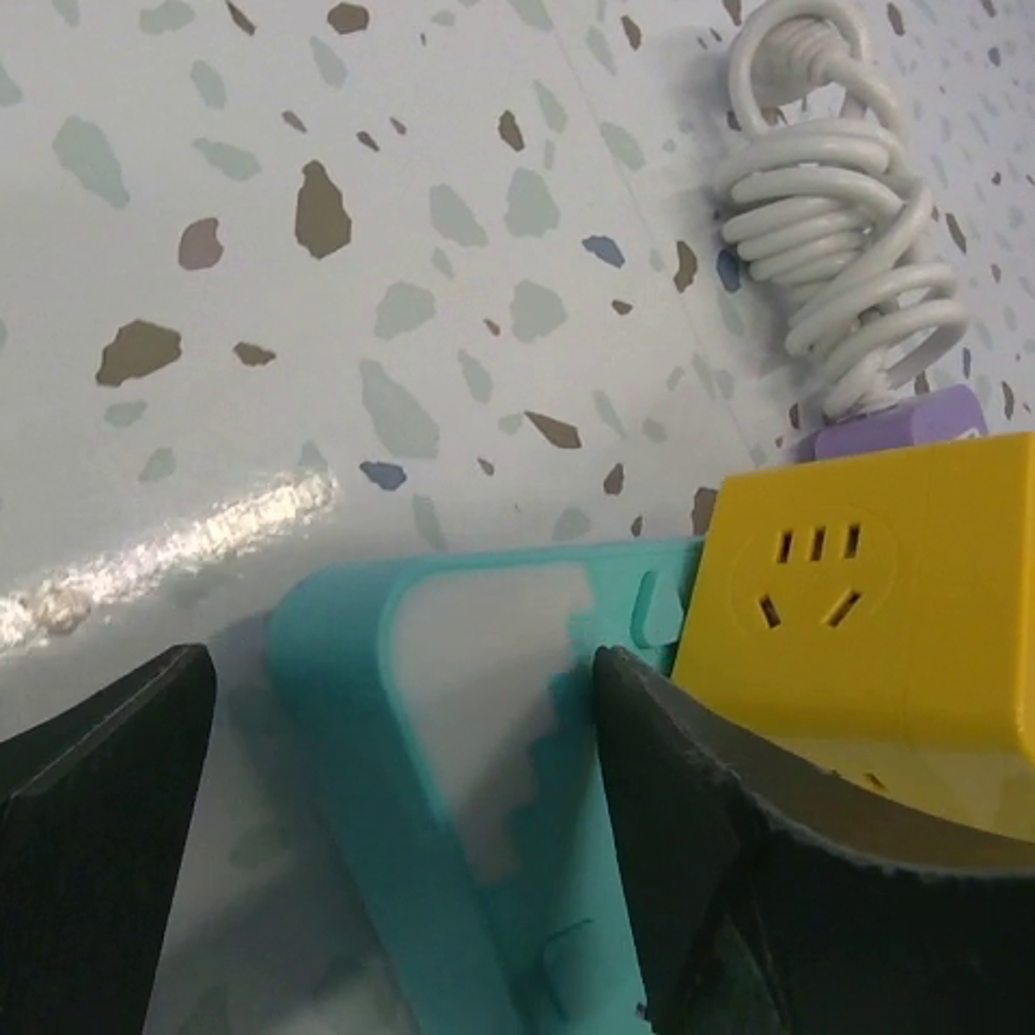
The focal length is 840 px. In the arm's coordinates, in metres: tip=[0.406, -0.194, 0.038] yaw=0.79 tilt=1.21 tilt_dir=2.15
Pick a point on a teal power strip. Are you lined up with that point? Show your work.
Teal power strip: pixel (428, 673)
Where the gripper would land, going straight down: (398, 663)
Error right in the image ≈ -0.006 m (measured in the arm's xy plane; from this camera angle, the point appears right of the landing spot)
Error up in the image ≈ -0.005 m
Image right, in the arm's axes = (cos(yaw), sin(yaw)) = (cos(0.79), sin(0.79)) = (0.704, 0.710)
Image up, in the arm's axes = (-sin(yaw), cos(yaw)) = (-0.710, 0.704)
Move = error right × image right + error up × image up = -0.006 × (0.704, 0.710) + (-0.005) × (-0.710, 0.704) = (-0.001, -0.008) m
New position = tip + move = (0.406, -0.194) + (-0.001, -0.008) = (0.405, -0.202) m
Distance to move = √((-0.001)² + (-0.008)²) = 0.008 m
Lined up (within 0.02 m)? 0.008 < 0.02, so yes
